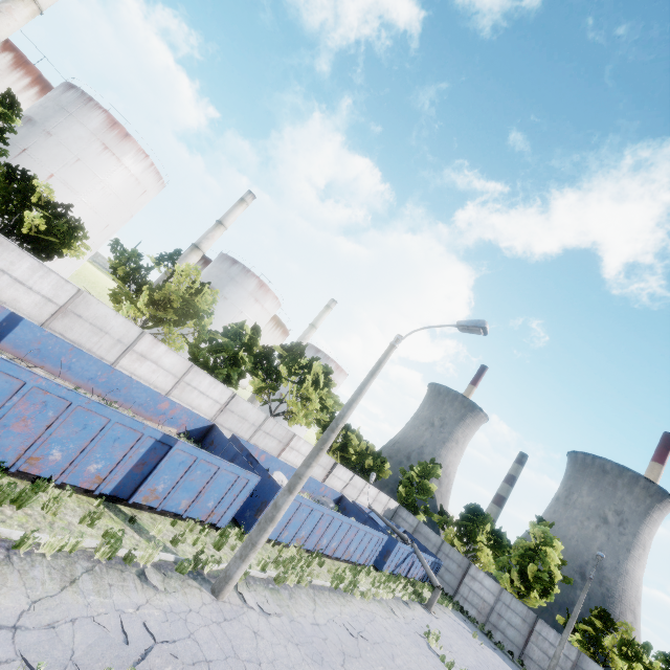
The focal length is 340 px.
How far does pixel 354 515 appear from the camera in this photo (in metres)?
23.0

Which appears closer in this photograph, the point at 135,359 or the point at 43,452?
the point at 43,452

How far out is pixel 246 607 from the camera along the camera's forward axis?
933cm

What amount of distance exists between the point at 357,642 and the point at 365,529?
7.24 meters

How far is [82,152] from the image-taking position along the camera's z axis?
34.0 metres

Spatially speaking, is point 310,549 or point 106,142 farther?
point 106,142

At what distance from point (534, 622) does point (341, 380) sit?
157 ft

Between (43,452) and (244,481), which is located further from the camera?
(244,481)

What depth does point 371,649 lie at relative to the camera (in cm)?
1208

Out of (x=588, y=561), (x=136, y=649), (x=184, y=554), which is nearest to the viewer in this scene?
(x=136, y=649)

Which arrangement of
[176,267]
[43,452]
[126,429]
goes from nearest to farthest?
[43,452], [126,429], [176,267]

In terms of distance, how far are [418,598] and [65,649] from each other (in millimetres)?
23811

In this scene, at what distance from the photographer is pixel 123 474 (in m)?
9.21

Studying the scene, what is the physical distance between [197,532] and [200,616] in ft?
11.5

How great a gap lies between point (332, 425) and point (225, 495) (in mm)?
4954

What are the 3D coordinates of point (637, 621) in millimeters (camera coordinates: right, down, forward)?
(68181, 64636, 75625)

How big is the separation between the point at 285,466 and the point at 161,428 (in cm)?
865

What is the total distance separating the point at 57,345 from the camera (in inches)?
429

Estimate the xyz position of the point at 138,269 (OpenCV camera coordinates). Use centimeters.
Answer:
(-1032, -344, 1761)

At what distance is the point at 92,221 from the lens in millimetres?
36875

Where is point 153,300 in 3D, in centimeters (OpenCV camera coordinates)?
(-869, -163, 1603)

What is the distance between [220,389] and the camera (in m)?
18.4

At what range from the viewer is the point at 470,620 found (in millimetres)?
28234
